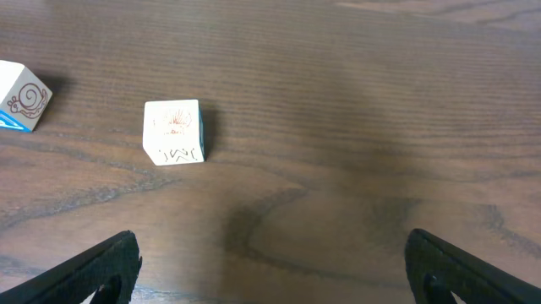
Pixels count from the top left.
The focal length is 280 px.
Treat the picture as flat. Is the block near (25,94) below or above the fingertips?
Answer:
above
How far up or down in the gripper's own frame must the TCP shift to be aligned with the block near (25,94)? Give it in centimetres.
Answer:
3.5 up
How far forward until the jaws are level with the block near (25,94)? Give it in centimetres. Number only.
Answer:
8.6
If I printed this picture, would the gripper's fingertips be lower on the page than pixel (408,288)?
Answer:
no
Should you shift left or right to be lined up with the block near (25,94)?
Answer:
left
